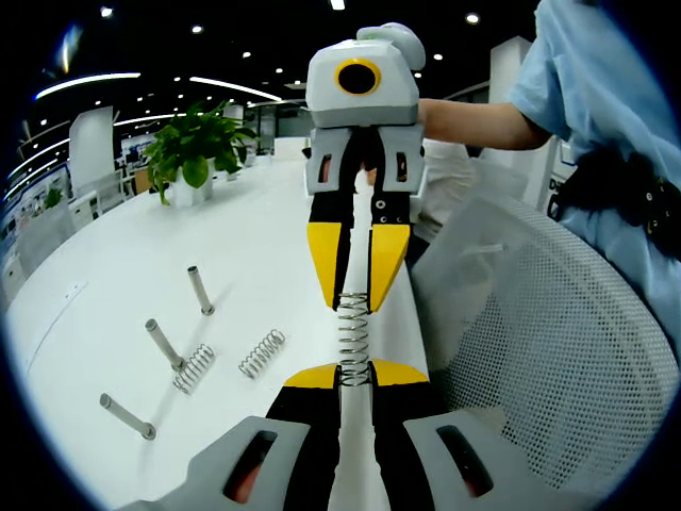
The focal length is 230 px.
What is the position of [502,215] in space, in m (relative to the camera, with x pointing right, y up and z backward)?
(0.175, 0.050, -0.214)

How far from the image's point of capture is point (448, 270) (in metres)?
0.26

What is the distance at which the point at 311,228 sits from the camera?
0.13 meters

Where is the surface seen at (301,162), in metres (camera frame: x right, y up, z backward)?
(-0.292, 0.584, -1.254)

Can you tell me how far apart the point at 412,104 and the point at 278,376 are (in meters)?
0.23

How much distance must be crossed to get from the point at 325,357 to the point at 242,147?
670mm

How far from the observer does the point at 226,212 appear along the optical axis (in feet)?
1.60

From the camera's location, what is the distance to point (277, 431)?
5.0 cm

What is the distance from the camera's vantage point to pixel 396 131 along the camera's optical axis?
0.464 feet

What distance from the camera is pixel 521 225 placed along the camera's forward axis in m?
0.19

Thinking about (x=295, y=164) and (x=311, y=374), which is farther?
(x=295, y=164)

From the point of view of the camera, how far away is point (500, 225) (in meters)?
0.21

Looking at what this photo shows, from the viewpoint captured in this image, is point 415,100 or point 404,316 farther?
point 404,316

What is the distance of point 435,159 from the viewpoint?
69.3cm

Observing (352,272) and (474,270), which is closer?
(474,270)

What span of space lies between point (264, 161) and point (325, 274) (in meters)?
1.46

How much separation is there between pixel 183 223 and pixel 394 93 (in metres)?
0.53
